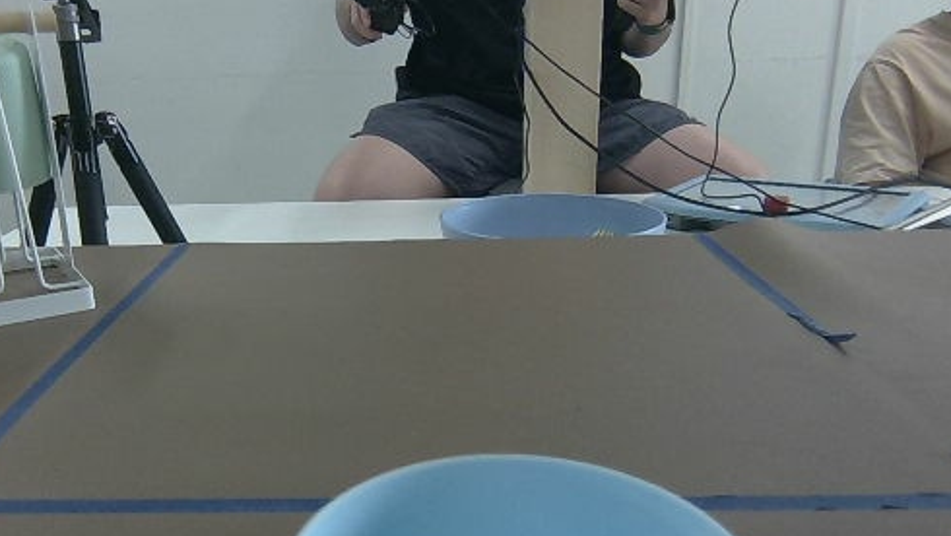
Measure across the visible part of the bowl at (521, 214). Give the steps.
Real size ≈ 19.6 cm
Opposite edges: (441, 216), (664, 216)
Size in pixels = 664 - 441 = 223 px
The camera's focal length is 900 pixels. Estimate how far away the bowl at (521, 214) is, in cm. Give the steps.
Distance = focal length · real size / size in pixels = 900 · 19.6 / 223 = 79.1 cm
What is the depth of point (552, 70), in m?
1.223
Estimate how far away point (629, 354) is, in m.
0.464
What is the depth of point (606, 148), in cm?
150.2
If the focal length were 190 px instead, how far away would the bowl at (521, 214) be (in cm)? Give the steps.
Distance = focal length · real size / size in pixels = 190 · 19.6 / 223 = 16.7 cm
